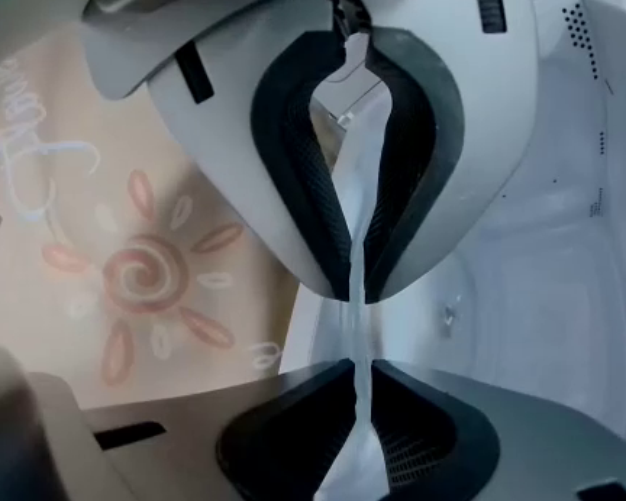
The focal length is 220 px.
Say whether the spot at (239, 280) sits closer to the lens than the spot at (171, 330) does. No.
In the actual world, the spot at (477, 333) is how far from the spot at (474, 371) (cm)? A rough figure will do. The distance separating the spot at (477, 333) and the spot at (474, 371) is roughly 4 centimetres.
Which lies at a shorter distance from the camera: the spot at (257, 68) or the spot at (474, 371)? When the spot at (257, 68) and the spot at (474, 371) are compared by distance to the camera, the closer is the spot at (257, 68).
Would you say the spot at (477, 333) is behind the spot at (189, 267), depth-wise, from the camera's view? Yes.
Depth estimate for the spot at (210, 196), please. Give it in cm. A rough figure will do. Seen from the camera, the spot at (210, 196) lies at a depth of 13 centimetres.
